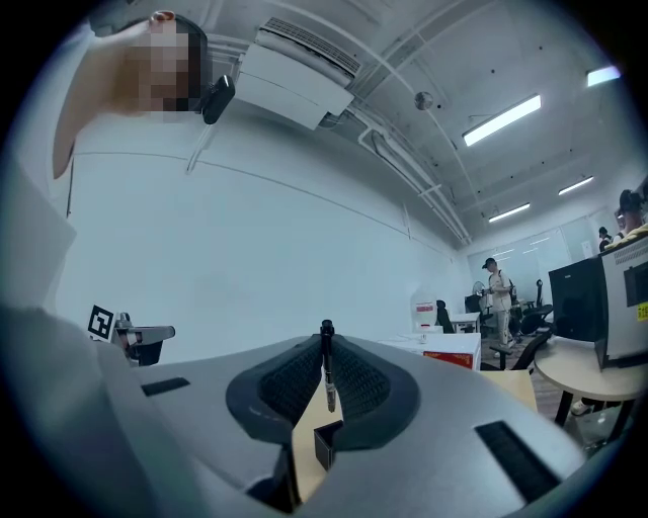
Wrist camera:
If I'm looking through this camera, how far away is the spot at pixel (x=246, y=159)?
100.3 cm.

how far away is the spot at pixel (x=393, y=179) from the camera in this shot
238.7 cm.

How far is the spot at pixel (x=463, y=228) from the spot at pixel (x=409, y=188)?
168.2 cm.

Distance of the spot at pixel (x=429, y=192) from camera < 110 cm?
Nope.

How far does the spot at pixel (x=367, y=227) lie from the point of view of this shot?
157.9 cm.

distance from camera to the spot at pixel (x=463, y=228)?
284.5 cm.

